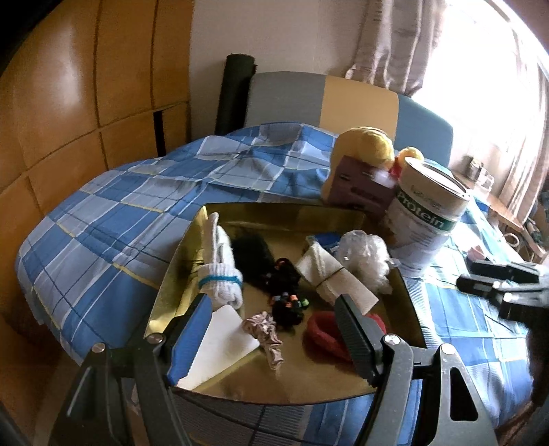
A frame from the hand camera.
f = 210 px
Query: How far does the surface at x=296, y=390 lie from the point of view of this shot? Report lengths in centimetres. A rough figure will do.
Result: Approximately 17 centimetres.
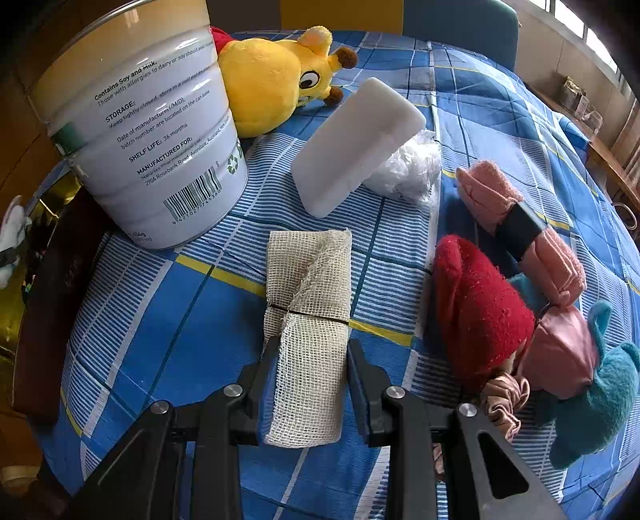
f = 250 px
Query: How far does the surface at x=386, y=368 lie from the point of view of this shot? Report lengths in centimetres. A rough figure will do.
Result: Approximately 12 centimetres.
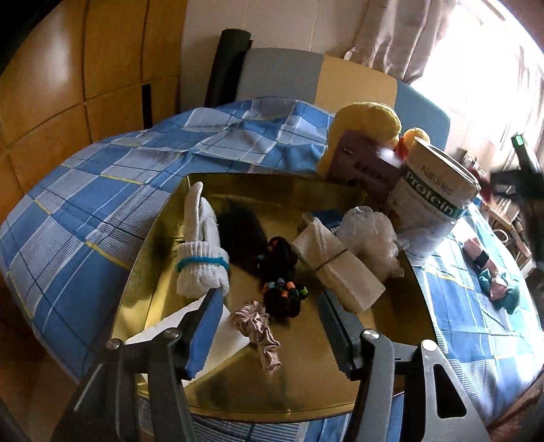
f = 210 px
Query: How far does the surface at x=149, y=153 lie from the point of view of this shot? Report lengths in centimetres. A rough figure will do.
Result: Approximately 41 centimetres.
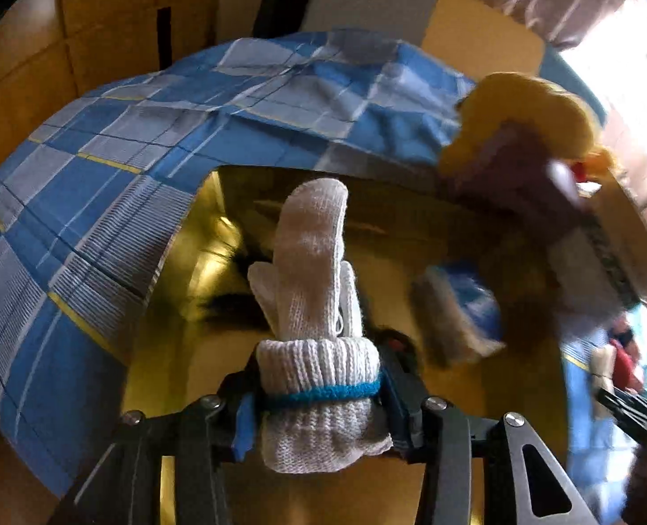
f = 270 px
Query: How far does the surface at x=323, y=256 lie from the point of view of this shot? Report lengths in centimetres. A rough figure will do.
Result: Approximately 10 centimetres.
